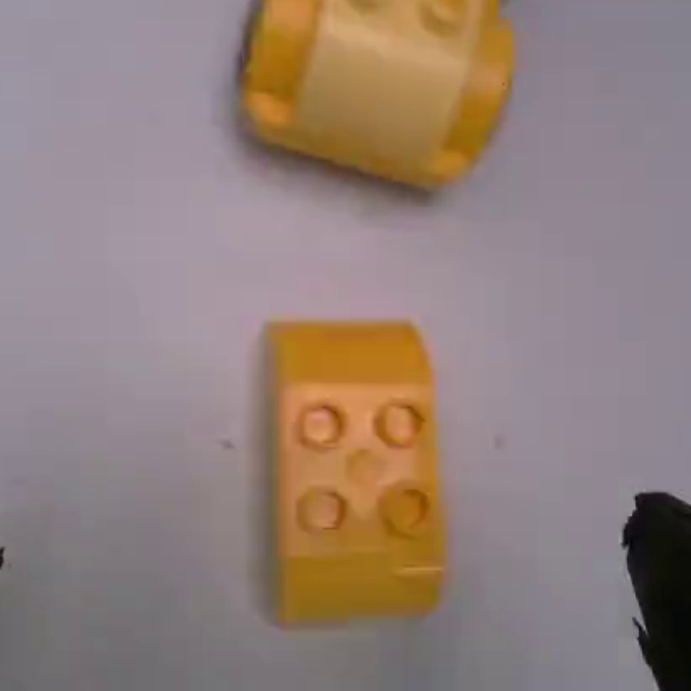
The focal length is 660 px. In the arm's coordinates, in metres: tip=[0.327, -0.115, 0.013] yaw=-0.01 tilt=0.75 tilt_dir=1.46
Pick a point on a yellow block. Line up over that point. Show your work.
Yellow block: pixel (362, 473)
Where the gripper would land: (297, 522)
Gap right in the image ≈ 0.013 m
Gap up in the image ≈ 0.009 m
Image right, in the arm's axes = (cos(yaw), sin(yaw)) = (cos(-0.01), sin(-0.01)) = (1.000, -0.010)
Image up, in the arm's axes = (-sin(yaw), cos(yaw)) = (0.010, 1.000)
Move = gap right × image right + gap up × image up = 0.013 × (1.000, -0.010) + 0.009 × (0.010, 1.000) = (0.013, 0.009) m
New position = tip + move = (0.327, -0.115) + (0.013, 0.009) = (0.340, -0.106) m
Distance to move = √(0.013² + 0.009²) = 0.016 m
Lined up to begin with (within 0.02 m)? 0.016 < 0.02, so yes
